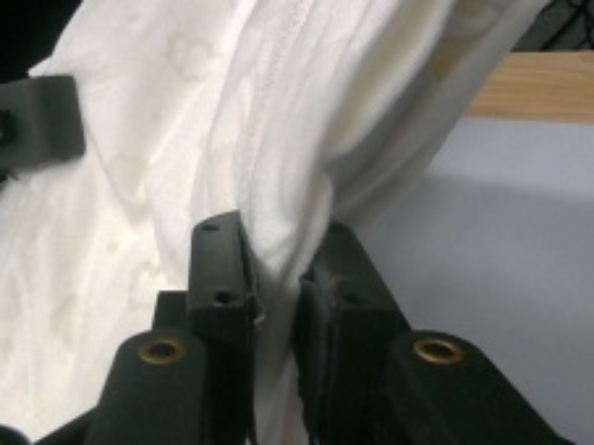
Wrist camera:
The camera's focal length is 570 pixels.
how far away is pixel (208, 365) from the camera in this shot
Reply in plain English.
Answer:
I'd estimate 6.7 cm.
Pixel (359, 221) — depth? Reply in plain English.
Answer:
12.5 cm or so.
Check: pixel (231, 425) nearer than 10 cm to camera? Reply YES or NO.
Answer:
YES
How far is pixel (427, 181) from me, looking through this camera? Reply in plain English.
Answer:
It's about 41.7 cm away.
